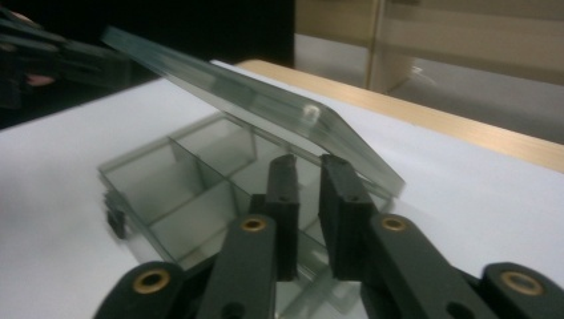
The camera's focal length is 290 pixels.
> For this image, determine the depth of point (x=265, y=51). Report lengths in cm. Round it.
123 cm
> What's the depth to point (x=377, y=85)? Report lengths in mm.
1812 mm
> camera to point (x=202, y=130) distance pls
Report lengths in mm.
293 mm
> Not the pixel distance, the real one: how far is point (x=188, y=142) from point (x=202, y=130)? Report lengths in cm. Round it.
2 cm
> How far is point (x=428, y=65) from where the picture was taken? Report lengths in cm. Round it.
229 cm
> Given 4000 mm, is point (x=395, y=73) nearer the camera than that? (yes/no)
Yes
